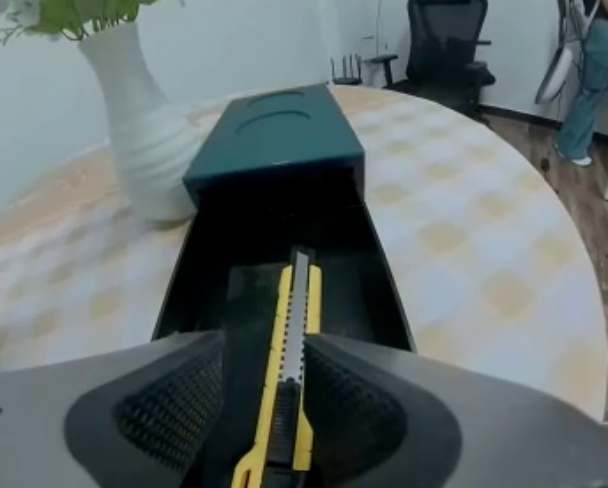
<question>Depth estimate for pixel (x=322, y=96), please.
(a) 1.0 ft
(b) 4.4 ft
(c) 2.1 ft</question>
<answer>a</answer>
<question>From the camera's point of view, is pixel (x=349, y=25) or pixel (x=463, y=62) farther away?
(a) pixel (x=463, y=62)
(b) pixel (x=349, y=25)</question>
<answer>b</answer>
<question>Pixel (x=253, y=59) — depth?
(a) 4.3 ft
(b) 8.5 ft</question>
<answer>a</answer>
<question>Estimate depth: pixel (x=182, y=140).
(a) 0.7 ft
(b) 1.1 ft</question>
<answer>a</answer>
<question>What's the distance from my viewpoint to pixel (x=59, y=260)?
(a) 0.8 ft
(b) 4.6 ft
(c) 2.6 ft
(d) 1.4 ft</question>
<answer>a</answer>
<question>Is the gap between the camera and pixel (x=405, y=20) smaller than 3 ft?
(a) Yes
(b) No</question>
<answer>b</answer>
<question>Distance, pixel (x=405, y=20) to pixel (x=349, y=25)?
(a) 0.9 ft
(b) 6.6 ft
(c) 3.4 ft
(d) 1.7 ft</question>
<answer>d</answer>
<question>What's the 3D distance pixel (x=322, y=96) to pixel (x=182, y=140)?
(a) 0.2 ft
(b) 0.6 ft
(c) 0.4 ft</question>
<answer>b</answer>
